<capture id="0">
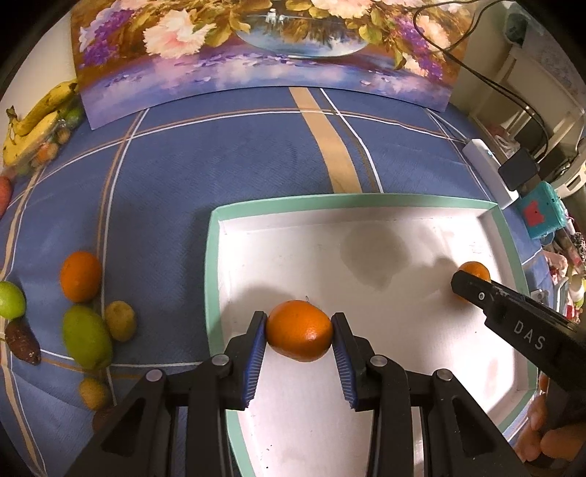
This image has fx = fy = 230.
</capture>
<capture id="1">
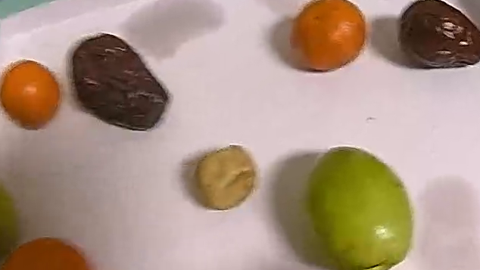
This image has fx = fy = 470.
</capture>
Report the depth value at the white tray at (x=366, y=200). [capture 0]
148 millimeters
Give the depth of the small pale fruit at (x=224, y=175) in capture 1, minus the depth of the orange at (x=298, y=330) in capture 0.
77 millimeters
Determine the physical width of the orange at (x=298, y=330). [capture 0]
33 millimeters
